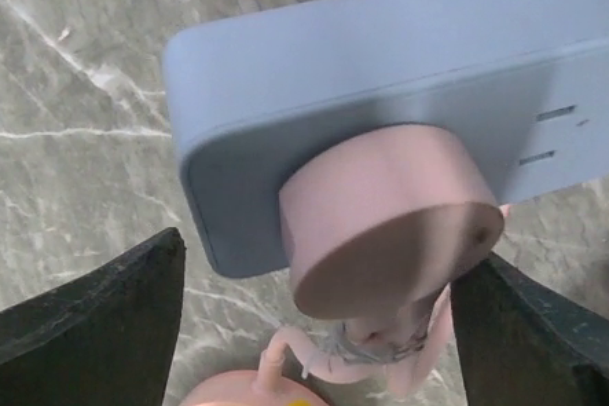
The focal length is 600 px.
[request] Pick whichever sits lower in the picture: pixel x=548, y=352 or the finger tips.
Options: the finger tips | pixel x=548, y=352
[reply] pixel x=548, y=352
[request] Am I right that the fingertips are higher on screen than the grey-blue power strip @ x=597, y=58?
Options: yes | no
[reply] no
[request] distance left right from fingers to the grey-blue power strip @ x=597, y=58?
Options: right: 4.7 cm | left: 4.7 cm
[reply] right: 4.7 cm
